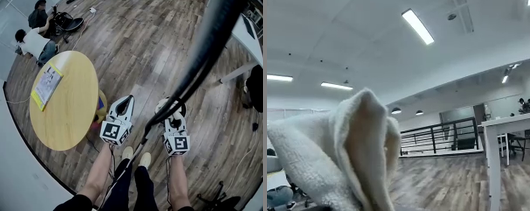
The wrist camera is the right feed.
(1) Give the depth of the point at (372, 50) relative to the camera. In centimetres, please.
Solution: The z-distance from the camera to the point at (372, 50) is 422.9 centimetres.
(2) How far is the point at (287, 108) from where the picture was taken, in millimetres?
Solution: From where the picture was taken, the point at (287, 108) is about 3380 millimetres away.
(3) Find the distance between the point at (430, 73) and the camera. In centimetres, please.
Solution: The depth of the point at (430, 73) is 448.3 centimetres.
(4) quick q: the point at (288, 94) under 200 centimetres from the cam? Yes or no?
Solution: no
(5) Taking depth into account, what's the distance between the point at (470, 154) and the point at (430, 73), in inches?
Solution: The segment joining the point at (470, 154) and the point at (430, 73) has a length of 104.2 inches.
